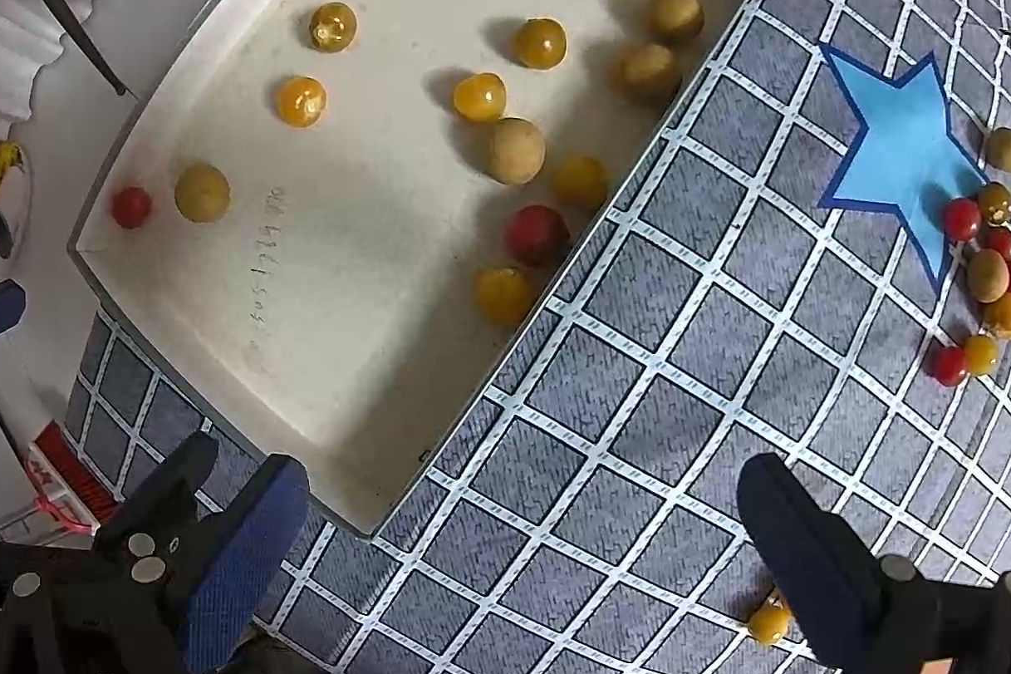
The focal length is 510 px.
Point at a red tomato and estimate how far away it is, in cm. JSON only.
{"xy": [535, 236], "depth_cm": 18.1}
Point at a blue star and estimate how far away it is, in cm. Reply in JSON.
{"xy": [905, 164], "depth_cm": 19.1}
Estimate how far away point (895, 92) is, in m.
0.191
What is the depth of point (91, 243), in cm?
19.1
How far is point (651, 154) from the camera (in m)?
0.201
